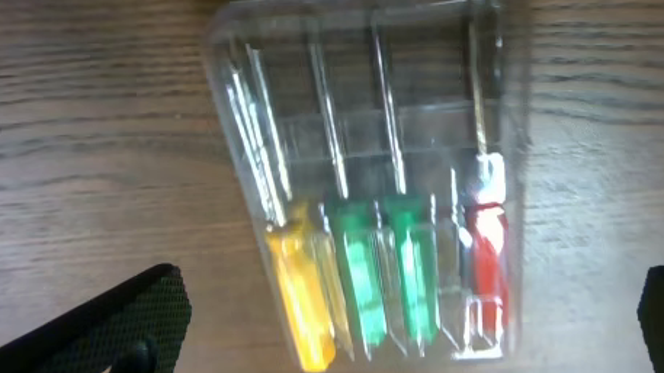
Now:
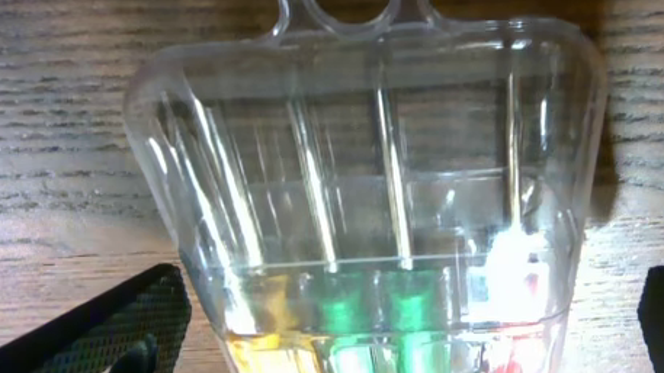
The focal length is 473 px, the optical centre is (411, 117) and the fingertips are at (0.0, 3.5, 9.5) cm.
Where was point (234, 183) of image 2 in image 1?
[270, 114]
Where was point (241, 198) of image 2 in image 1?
[275, 126]
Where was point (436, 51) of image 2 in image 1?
[418, 7]
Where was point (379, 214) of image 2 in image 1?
[379, 141]
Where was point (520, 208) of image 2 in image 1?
[484, 135]
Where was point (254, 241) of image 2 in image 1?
[284, 165]
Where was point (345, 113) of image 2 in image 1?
[353, 60]
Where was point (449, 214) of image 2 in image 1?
[431, 141]
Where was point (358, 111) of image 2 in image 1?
[362, 58]
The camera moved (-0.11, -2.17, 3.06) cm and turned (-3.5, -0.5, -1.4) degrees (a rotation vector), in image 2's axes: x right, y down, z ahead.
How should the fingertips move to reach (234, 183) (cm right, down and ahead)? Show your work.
In image 1: (270, 114)
Lens distortion: small
Corrected for the turn = (270, 114) rotated by (3.5, 0.5, 1.4) degrees = (275, 82)
Shift in y = 82 - 183 = -101 px
Pixels from centre = 82 - 117 = -35 px
Depth = (focal length × move down - pixels from centre × move ahead) / shift = (473 × (-2.17) - (-35) × 3.06) / (-101) = (-1026.41 - (-107.1)) / (-101) = -919.31 / (-101) = 9.1 cm
Right of the camera = (x - centre x) × depth / focal length = (234 - 411) × 9.1 / 473 = -3.4 cm
Down from the camera = (y - centre y) × depth / focal length = (183 - 117) × 9.1 / 473 = 1.3 cm
From the fingertips = (right, down, depth) - fingertips = (-3.4, 1.3, 9.1) - (0.0, 3.5, 9.5) = (-3.4, -2.2, -0.4) cm
Between the fingers? no
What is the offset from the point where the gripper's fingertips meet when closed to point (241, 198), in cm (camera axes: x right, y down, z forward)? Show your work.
In image 1: (275, 126)
Lens distortion: small
Corrected for the turn = (275, 126) rotated by (3.5, 0.5, 1.4) degrees = (280, 94)
Shift in y = 94 - 198 = -104 px
Pixels from centre = 94 - 117 = -23 px
Depth = (focal length × move down - pixels from centre × move ahead) / shift = (473 × (-2.17) - (-23) × 3.06) / (-104) = (-1026.41 - (-70.38)) / (-104) = -956.03 / (-104) = 9.2 cm
Right of the camera = (x - centre x) × depth / focal length = (241 - 411) × 9.2 / 473 = -3.3 cm
Down from the camera = (y - centre y) × depth / focal length = (198 - 117) × 9.2 / 473 = 1.6 cm
From the fingertips = (right, down, depth) - fingertips = (-3.3, 1.6, 9.2) - (0.0, 3.5, 9.5) = (-3.3, -1.9, -0.3) cm
Between the fingers? no
